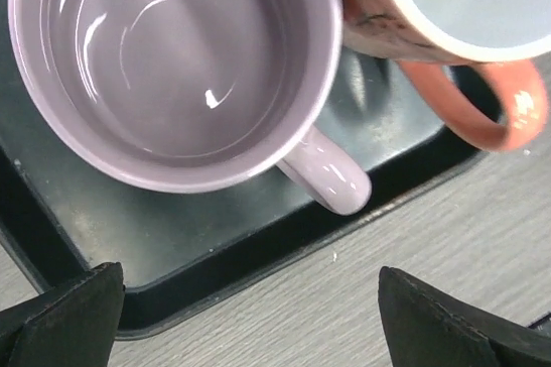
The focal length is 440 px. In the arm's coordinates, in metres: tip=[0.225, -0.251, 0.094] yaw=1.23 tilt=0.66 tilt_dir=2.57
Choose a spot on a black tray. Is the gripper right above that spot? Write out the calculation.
Black tray: pixel (195, 245)
Going straight down, the gripper lands at: (224, 223)
Offset right in the image ≈ -0.015 m
Offset up in the image ≈ -0.012 m
Image right, in the arm's axes = (cos(yaw), sin(yaw)) = (cos(1.23), sin(1.23)) = (0.334, 0.942)
Image up, in the arm's axes = (-sin(yaw), cos(yaw)) = (-0.942, 0.334)
Move = offset right · image right + offset up · image up = -0.015 · (0.334, 0.942) + (-0.012) · (-0.942, 0.334) = (0.006, -0.018) m
New position = tip + move = (0.225, -0.251) + (0.006, -0.018) = (0.231, -0.269) m
Distance to move = √(0.006² + (-0.018)²) = 0.019 m
Lined up (within 0.02 m)? 0.019 < 0.02, so yes
